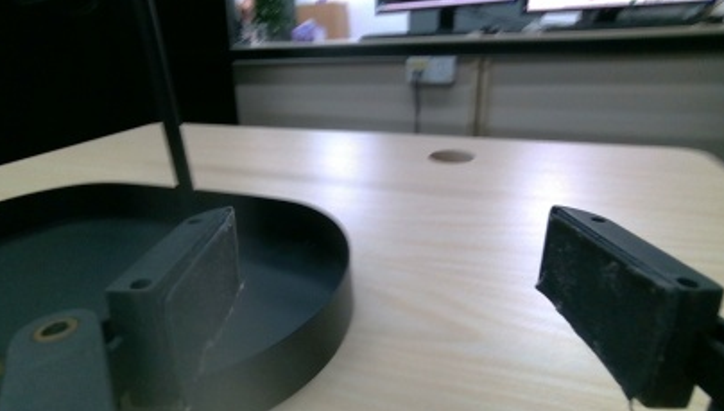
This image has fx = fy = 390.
From the look of it, the point at [628, 298] is 0.072 metres from the camera.
Checking the point at [115, 22] against the point at [459, 262], the one with less depth is the point at [459, 262].
Along the camera's viewing axis, the point at [232, 119] is 1.737 metres out.
Along the camera's viewing axis, the point at [585, 31] is 1.170 metres out.
Taking depth into account, the point at [585, 31] and the point at [232, 119] are 1.385 metres apart.
